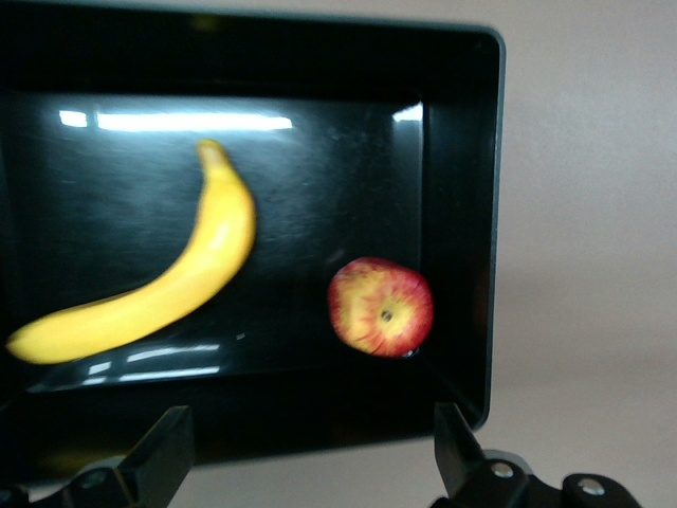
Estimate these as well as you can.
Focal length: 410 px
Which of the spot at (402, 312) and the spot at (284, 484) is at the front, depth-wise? The spot at (402, 312)
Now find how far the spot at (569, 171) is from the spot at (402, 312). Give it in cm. About 20.5 centimetres
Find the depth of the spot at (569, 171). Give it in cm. About 35.5 centimetres
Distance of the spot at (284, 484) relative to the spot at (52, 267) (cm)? About 25.5 centimetres
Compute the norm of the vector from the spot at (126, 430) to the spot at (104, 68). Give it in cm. About 22.8 centimetres
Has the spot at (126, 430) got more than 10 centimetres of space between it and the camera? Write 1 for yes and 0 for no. 1
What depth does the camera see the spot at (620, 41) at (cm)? About 34.3 centimetres
